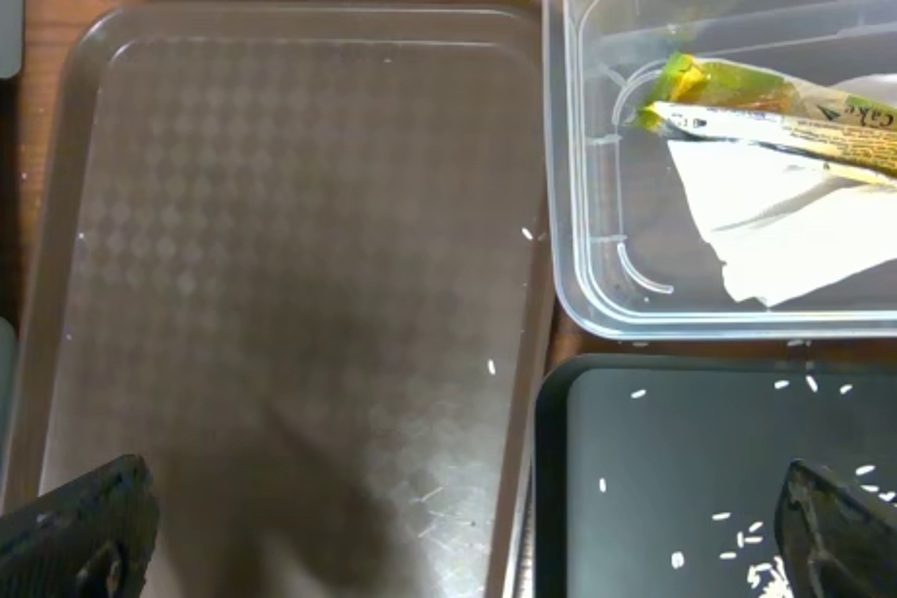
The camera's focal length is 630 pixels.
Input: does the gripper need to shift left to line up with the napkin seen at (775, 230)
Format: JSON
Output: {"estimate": false}
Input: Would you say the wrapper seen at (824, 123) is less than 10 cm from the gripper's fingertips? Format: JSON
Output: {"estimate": false}
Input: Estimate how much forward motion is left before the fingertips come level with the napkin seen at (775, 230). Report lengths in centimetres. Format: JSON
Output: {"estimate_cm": 17}
